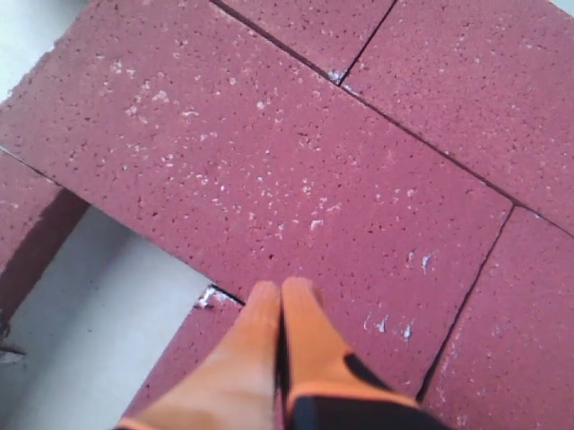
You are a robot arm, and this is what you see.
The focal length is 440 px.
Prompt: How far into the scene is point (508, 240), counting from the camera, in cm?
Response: Its depth is about 22.8 cm.

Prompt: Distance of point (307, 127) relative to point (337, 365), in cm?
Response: roughly 16.3 cm

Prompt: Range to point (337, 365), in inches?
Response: It's 3.1 in away.

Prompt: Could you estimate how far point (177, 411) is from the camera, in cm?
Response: I'd say 6.1 cm.

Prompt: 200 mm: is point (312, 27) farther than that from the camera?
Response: Yes

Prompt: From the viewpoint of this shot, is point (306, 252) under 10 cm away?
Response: No

